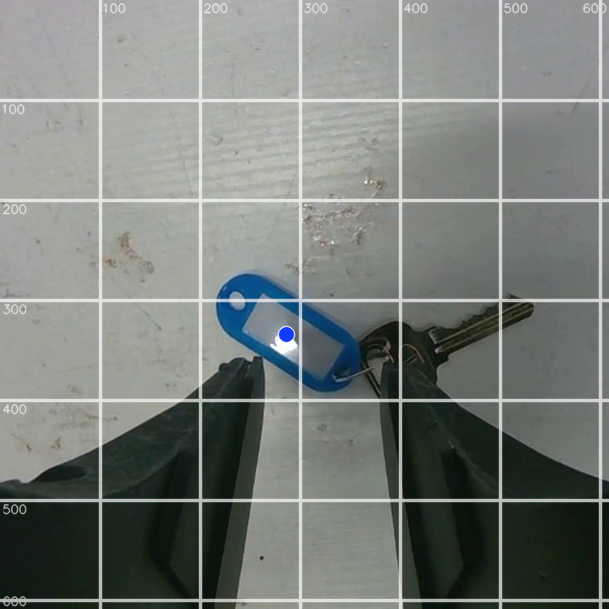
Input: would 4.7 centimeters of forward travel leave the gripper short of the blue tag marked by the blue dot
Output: no
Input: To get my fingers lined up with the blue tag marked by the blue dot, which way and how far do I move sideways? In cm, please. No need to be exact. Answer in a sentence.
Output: The lateral shift required before the jaws line up with the blue tag marked by the blue dot is 1 centimeter left.
